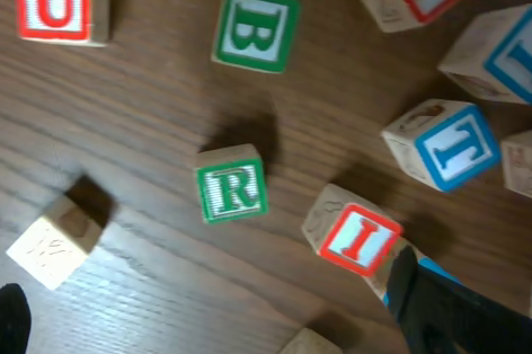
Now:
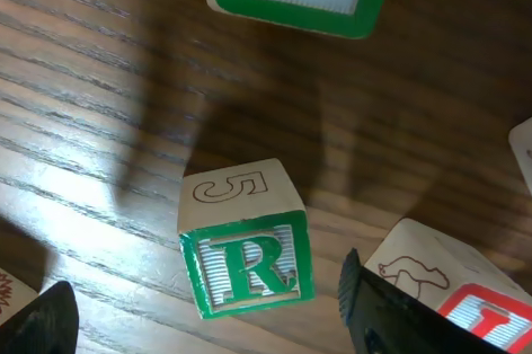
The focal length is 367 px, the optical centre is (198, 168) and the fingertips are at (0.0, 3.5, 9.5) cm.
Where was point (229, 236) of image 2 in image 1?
[221, 171]
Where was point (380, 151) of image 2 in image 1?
[310, 141]
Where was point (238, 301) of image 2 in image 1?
[226, 211]
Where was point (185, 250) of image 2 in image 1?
[198, 179]
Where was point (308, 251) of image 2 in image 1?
[263, 183]
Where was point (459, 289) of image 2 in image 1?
[346, 208]
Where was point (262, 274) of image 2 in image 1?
[239, 195]
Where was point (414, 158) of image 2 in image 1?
[330, 145]
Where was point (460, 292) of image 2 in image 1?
[347, 210]
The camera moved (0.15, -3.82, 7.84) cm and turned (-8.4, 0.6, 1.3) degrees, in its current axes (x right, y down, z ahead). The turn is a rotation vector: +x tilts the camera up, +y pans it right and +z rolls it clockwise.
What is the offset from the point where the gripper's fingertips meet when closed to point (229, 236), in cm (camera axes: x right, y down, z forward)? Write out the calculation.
In image 1: (221, 171)
Lens distortion: small
With the camera's turn undone = (221, 171) rotated by (8.4, -0.6, -1.3) degrees = (217, 116)
Parallax in y = 116 - 236 = -120 px
Pixels from centre = 116 - 168 = -52 px
Depth = (focal length * move down - pixels from centre * move ahead) / parallax = (367 * (-3.82) - (-52) * 7.84) / (-120) = (-1401.94 - (-407.68)) / (-120) = -994.26 / (-120) = 8.3 cm
Right of the camera = (x - centre x) * depth / focal length = (229 - 198) * 8.3 / 367 = 0.7 cm
Down from the camera = (y - centre y) * depth / focal length = (236 - 168) * 8.3 / 367 = 1.5 cm
Offset = (right, down, depth) - fingertips = (0.7, 1.5, 8.3) - (0.0, 3.5, 9.5) = (0.7, -2.0, -1.2) cm
Is that point where the fingertips would close? no
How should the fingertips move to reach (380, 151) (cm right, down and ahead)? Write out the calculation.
In image 1: (310, 141)
Lens distortion: small
With the camera's turn undone = (310, 141) rotated by (8.4, -0.6, -1.3) degrees = (307, 84)
Parallax in x = 307 - 380 = -73 px
Pixels from centre = 307 - 198 = 109 px
Depth = (focal length * move right - pixels from centre * move ahead) / parallax = (367 * 0.15 - 109 * 7.84) / (-73) = (55.05 - 854.56) / (-73) = -799.51 / (-73) = 11.0 cm
Right of the camera = (x - centre x) * depth / focal length = (380 - 198) * 11.0 / 367 = 5.5 cm
Down from the camera = (y - centre y) * depth / focal length = (151 - 168) * 11.0 / 367 = -0.5 cm
Offset = (right, down, depth) - fingertips = (5.5, -0.5, 11.0) - (0.0, 3.5, 9.5) = (5.5, -4.0, 1.5) cm
Is that point where the fingertips would close? no
